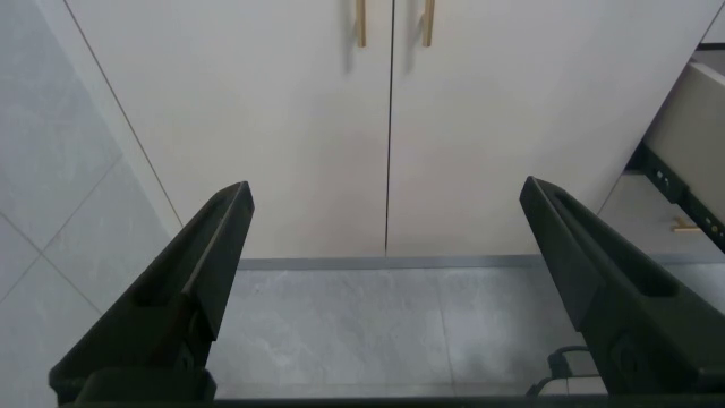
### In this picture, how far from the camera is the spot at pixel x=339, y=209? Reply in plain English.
From the viewpoint of this photo, the spot at pixel x=339, y=209 is 67.0 cm away.

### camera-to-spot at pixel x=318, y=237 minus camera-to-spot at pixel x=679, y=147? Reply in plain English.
How much farther the spot at pixel x=318, y=237 is than the spot at pixel x=679, y=147 from the camera: 19.5 cm.

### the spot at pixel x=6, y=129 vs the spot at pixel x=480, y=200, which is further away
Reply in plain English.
Of the spot at pixel x=6, y=129 and the spot at pixel x=480, y=200, the one farther from the camera is the spot at pixel x=480, y=200.

